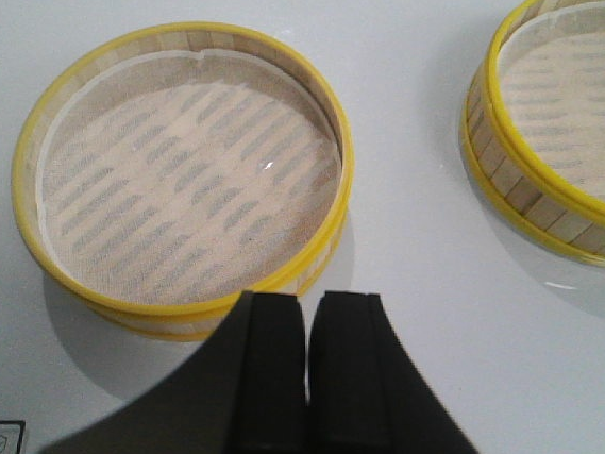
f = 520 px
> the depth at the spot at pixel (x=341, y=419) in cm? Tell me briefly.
Close to 7.6 centimeters.
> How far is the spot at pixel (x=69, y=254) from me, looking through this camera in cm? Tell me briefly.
Roughly 34.0 centimeters from the viewpoint.
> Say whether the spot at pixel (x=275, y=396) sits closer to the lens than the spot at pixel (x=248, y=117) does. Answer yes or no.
yes
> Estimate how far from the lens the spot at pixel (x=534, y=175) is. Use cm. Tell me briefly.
Roughly 33.9 centimeters from the viewpoint.
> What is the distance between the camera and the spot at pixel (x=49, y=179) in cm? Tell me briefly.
It's about 36.3 centimeters away.
